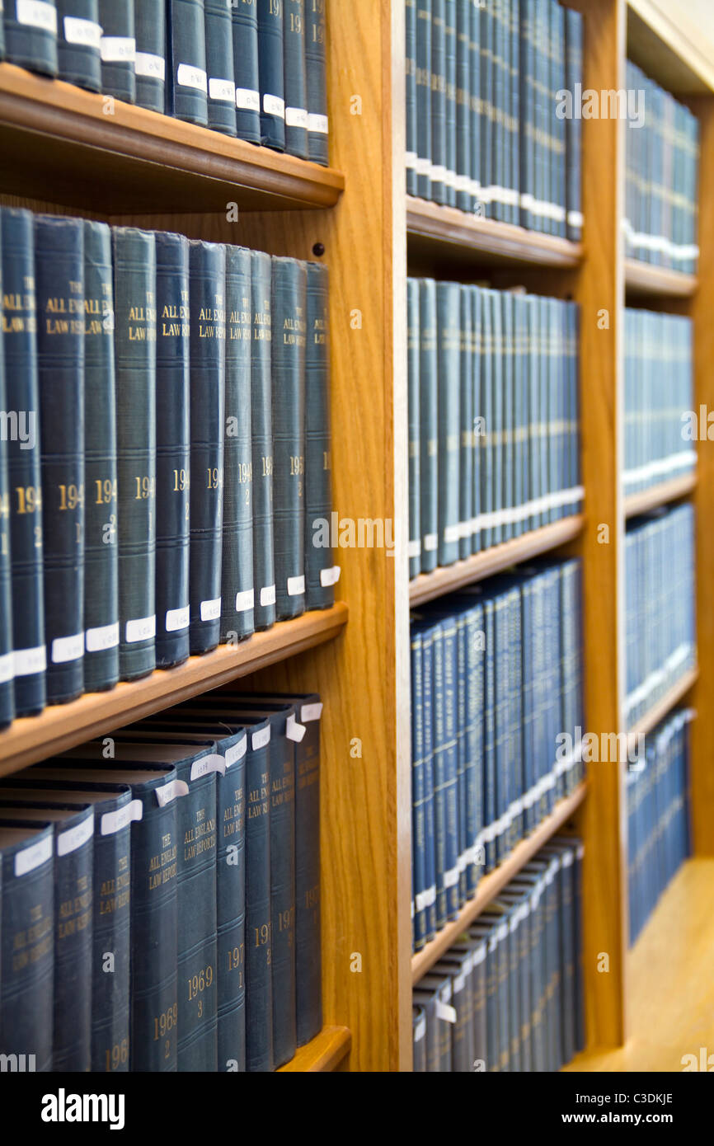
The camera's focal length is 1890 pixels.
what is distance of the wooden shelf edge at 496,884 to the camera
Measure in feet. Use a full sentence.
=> In camera coordinates, the wooden shelf edge at 496,884 has a depth of 7.1 ft.
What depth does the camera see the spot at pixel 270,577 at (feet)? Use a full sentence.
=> The estimated depth of the spot at pixel 270,577 from the camera is 5.6 ft.
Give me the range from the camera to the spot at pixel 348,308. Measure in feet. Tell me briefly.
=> The depth of the spot at pixel 348,308 is 5.9 ft.
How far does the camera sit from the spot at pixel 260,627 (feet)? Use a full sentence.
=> The distance between the lens and the spot at pixel 260,627 is 5.6 ft.
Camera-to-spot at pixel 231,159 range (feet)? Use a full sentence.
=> The scene depth at the spot at pixel 231,159 is 5.3 ft.
